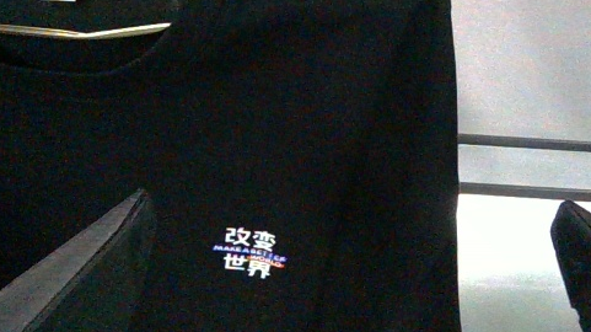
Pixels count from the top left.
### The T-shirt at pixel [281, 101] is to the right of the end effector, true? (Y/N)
N

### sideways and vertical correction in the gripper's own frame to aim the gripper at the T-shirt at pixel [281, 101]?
22 mm to the left; 56 mm down

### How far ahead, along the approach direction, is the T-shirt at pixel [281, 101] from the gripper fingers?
Approximately 154 mm

